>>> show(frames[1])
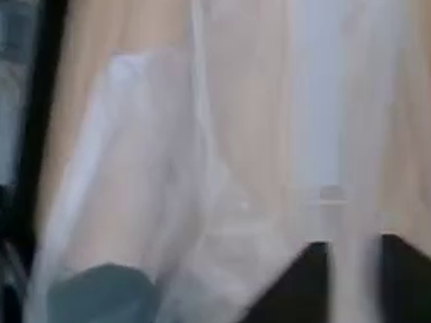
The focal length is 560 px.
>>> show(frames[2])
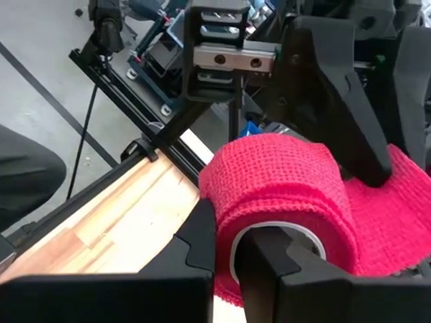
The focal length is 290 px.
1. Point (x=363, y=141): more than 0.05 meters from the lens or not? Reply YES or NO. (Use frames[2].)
YES.
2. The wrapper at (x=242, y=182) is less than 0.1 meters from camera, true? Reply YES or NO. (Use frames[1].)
NO.
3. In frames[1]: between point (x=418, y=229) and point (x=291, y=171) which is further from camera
Point (x=291, y=171).
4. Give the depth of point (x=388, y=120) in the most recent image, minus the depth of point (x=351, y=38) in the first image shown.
-0.041 meters.
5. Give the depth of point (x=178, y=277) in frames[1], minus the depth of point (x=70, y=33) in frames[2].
-2.071 meters.
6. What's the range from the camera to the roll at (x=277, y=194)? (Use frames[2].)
About 0.083 meters.
